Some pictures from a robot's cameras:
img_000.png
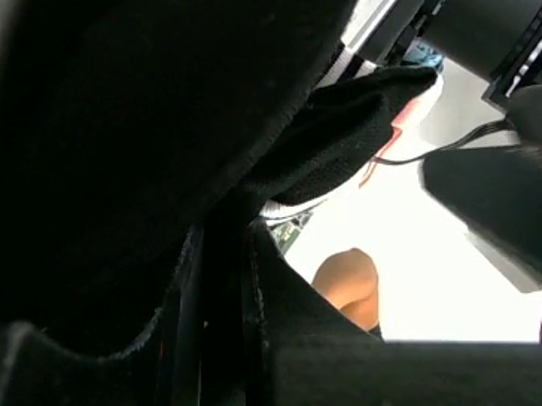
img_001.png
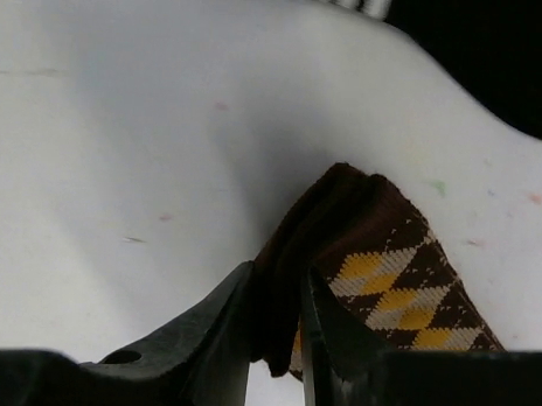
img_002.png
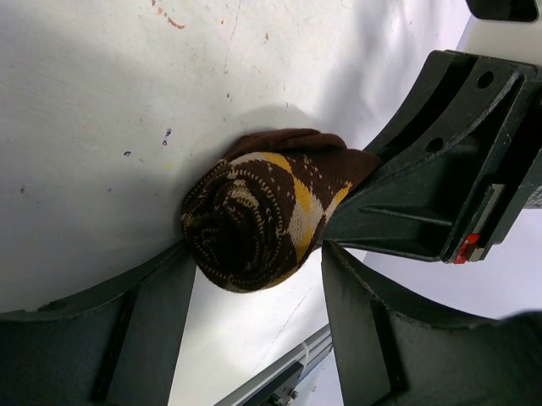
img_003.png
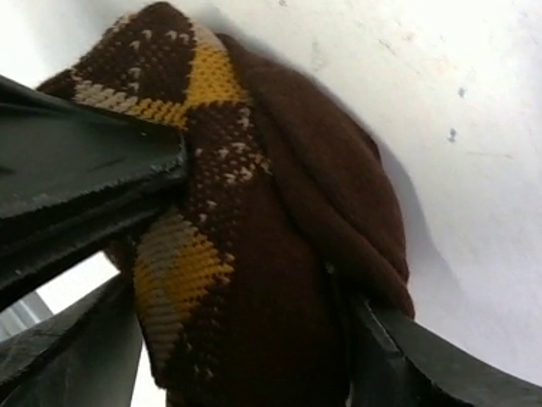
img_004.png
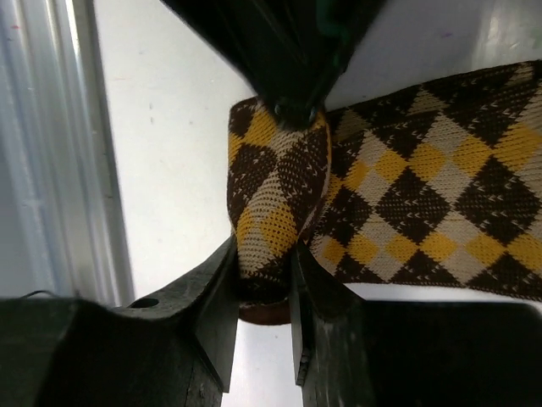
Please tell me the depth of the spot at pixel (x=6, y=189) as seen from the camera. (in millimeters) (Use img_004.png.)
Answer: 259 mm.
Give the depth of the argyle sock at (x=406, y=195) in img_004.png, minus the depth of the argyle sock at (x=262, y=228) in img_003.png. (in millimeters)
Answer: 27 mm.
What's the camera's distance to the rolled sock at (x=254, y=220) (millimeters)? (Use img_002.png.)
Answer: 109 mm.
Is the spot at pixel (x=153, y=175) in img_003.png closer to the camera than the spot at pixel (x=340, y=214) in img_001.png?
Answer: Yep.
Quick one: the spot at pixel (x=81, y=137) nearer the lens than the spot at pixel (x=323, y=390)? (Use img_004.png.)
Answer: Nope.
